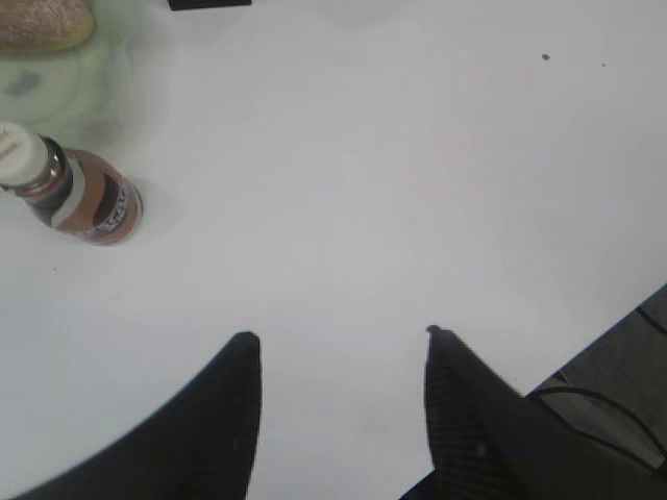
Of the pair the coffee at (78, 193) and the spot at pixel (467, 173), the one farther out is the spot at pixel (467, 173).
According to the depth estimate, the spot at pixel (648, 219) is 470mm from the camera.
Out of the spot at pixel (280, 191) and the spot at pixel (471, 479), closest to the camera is the spot at pixel (471, 479).
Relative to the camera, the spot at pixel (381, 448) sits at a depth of 417mm.
